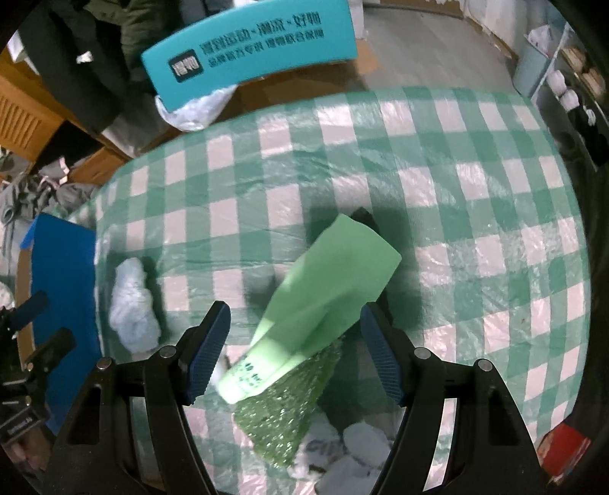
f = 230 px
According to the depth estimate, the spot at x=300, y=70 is 0.318 m from the camera.
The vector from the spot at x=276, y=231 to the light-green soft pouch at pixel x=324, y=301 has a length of 0.081 m.
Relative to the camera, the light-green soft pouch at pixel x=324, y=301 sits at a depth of 0.150 m.
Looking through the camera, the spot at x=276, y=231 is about 0.204 m away.
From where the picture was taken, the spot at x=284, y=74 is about 0.321 m away.
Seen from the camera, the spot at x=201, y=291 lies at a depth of 0.208 m.
